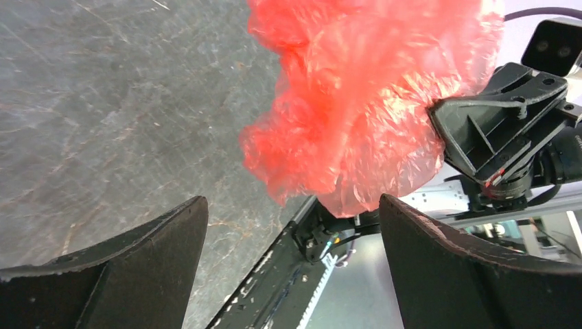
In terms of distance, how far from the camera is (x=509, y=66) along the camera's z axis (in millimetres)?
256

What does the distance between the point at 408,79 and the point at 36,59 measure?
0.327 metres

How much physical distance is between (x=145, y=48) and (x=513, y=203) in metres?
0.482

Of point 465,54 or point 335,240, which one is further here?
point 335,240

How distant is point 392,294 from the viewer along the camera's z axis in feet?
2.334

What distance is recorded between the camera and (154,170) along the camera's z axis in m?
0.333

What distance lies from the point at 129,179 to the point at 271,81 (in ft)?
1.122

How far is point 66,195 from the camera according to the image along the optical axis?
261mm

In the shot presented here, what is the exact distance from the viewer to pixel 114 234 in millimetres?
282

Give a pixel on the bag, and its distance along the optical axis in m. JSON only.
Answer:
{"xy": [364, 103], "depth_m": 0.182}

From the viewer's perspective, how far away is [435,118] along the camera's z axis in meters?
0.207

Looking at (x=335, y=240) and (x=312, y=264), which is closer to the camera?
(x=312, y=264)

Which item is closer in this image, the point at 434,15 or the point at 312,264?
the point at 434,15

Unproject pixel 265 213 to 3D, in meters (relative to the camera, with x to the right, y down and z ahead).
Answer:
(-0.046, 0.074, 0.455)

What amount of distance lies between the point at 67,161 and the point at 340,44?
26.4 cm

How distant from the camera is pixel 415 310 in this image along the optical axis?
0.341ft

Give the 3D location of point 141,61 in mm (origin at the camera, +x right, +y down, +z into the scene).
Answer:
(-189, -127, 359)

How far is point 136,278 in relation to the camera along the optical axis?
0.082m
